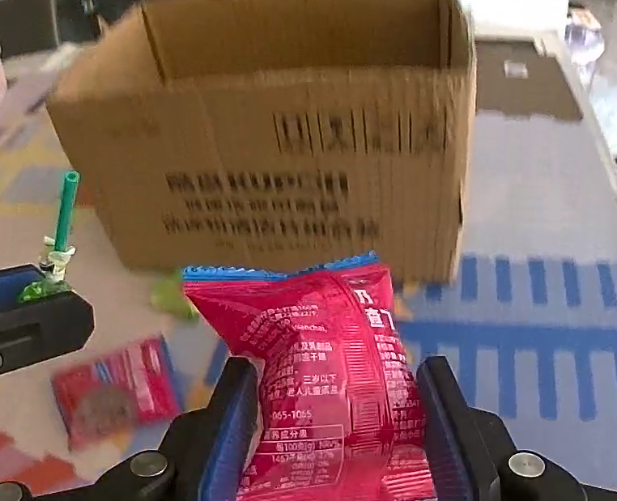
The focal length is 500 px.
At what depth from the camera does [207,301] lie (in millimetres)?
115

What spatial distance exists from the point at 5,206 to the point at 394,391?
1.578 ft

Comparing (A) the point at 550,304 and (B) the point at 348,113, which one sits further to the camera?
(A) the point at 550,304

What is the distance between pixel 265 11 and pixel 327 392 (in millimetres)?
306

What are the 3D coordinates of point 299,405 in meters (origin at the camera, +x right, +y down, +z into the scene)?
(-0.002, 0.031, 0.098)

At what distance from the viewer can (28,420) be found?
275 millimetres

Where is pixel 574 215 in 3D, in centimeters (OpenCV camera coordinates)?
(19.7, -2.5, 33.3)

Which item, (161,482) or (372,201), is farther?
(372,201)

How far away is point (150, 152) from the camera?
0.848ft

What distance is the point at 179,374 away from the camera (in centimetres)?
28.9

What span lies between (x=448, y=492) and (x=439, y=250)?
0.700 feet

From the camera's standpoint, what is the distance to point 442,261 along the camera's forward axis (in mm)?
289

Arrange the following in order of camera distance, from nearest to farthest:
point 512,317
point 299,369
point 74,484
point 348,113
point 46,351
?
point 299,369, point 46,351, point 348,113, point 74,484, point 512,317

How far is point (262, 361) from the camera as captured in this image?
112 millimetres

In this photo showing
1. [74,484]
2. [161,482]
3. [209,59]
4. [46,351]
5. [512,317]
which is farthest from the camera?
[209,59]

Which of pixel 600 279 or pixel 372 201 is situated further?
pixel 600 279

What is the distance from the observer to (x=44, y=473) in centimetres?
24.9

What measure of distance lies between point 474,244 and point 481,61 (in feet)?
0.978

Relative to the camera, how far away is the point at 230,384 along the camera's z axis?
0.099m

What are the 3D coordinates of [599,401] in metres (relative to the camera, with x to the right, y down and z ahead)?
(0.160, 0.085, 0.234)

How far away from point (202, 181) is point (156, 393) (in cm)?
12.3

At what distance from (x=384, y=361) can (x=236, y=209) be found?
190mm

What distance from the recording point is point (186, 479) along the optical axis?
7.3 centimetres
